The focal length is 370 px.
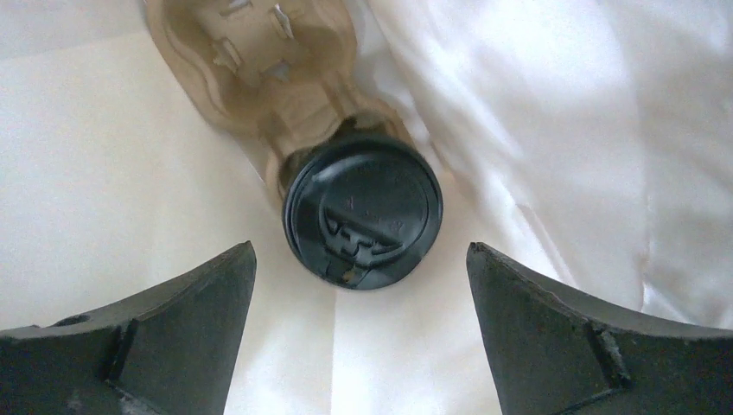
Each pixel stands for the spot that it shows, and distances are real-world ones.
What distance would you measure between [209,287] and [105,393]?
42 millimetres

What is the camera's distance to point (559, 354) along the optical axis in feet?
0.263

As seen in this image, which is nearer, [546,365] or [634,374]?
[634,374]

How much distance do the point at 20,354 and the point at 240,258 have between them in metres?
0.086

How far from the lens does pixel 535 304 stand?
0.299 feet

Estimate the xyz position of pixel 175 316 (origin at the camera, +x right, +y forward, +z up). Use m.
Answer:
(-0.044, 0.087, -0.025)

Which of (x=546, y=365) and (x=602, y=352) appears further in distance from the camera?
(x=546, y=365)

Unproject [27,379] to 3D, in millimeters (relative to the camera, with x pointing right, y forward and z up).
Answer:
(-47, 52, -24)

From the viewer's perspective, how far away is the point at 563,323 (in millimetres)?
78

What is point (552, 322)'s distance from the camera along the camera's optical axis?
0.083 meters

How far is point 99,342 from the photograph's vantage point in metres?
0.062

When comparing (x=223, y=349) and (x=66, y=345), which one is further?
(x=223, y=349)

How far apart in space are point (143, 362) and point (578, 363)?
8.7 centimetres

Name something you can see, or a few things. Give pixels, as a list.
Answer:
- brown pulp carrier (277, 70)
- black lid (362, 212)

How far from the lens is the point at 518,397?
10.3 centimetres

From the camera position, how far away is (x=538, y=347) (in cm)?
9.0

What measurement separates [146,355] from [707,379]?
0.094 metres

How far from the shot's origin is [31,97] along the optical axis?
0.243 meters
